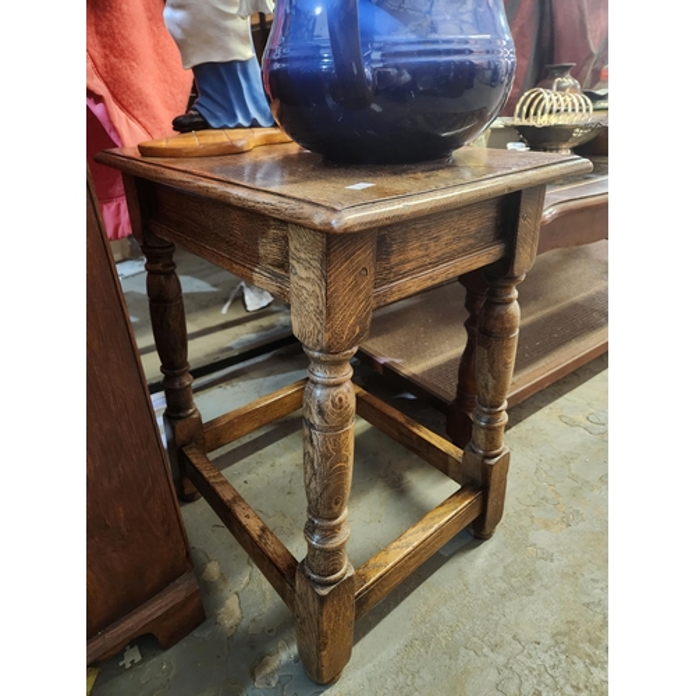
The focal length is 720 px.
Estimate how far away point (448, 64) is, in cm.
67.5
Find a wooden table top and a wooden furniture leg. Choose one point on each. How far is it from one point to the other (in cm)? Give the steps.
Wooden table top: pixel (347, 185), depth ≈ 67.7 cm
Wooden furniture leg: pixel (327, 432), depth ≈ 71.6 cm
Offset across the image ≈ 23.7 cm
Depth offset = 71.6 - 67.7 = 3.9 cm
Straight-line distance = √(offset across the image² + depth offset²) = √(23.7² + 3.9²) = 24.0 cm
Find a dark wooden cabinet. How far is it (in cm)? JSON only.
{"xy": [128, 482], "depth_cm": 80.9}
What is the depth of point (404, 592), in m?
0.99
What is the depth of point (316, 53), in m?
0.68
